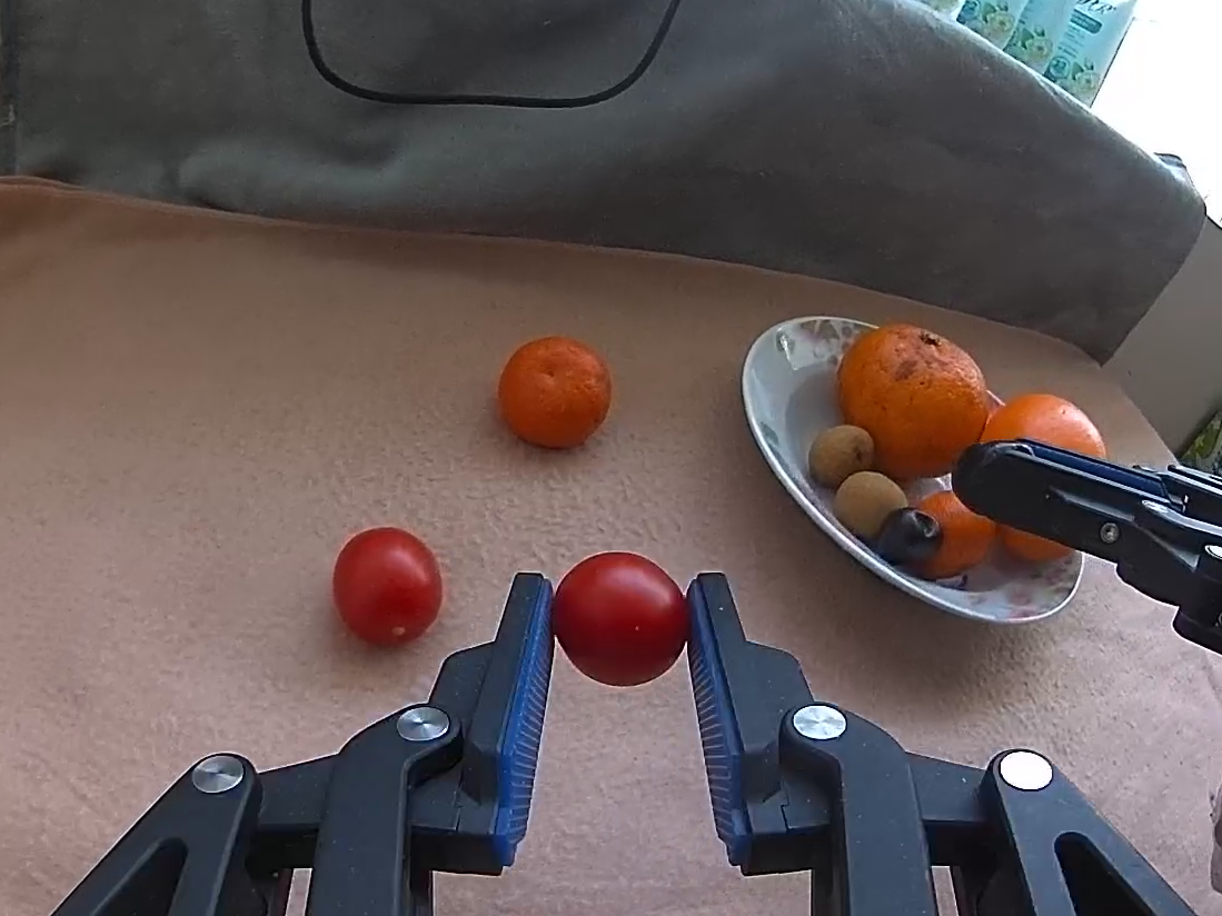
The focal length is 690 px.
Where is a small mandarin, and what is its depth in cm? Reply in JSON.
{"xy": [554, 392], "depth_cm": 23.8}
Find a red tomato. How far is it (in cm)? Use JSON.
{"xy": [619, 618], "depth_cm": 11.0}
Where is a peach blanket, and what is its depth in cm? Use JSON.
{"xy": [136, 402], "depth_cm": 20.2}
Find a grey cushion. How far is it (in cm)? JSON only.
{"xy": [469, 46], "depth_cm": 25.7}
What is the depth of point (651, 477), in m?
0.256
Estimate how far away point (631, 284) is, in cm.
33.8
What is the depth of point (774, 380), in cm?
28.7
